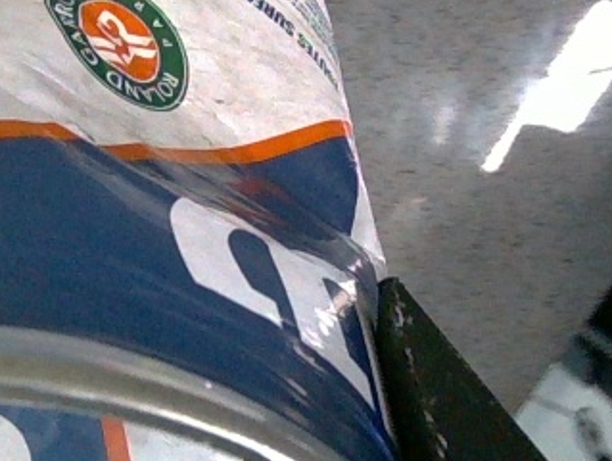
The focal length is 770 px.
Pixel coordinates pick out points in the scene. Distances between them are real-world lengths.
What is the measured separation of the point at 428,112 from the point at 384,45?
37 mm

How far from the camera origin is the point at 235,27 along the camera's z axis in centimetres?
13.3

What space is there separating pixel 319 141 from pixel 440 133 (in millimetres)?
229

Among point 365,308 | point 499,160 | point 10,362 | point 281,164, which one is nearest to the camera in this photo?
point 10,362

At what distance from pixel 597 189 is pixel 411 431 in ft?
1.073

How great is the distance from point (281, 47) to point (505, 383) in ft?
0.952

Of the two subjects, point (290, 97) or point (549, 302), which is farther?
point (549, 302)

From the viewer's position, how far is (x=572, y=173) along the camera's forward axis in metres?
0.369

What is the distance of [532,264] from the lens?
1.232 feet

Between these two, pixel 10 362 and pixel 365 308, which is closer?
pixel 10 362

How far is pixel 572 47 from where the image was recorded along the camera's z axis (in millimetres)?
354

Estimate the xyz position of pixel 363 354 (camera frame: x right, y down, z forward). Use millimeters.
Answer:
(6, 13, 82)

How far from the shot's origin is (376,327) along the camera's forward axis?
8.9 centimetres

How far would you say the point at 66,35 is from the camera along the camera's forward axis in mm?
102

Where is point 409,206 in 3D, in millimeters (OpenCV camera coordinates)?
(48, -12, 356)

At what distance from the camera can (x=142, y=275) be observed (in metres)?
0.067

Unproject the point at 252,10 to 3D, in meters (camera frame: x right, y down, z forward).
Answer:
(-0.010, -0.041, 0.141)

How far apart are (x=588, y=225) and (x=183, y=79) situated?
306mm

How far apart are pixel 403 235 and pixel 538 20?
117mm

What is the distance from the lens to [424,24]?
0.337m

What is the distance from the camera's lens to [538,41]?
0.350m

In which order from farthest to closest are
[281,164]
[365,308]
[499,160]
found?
[499,160]
[281,164]
[365,308]
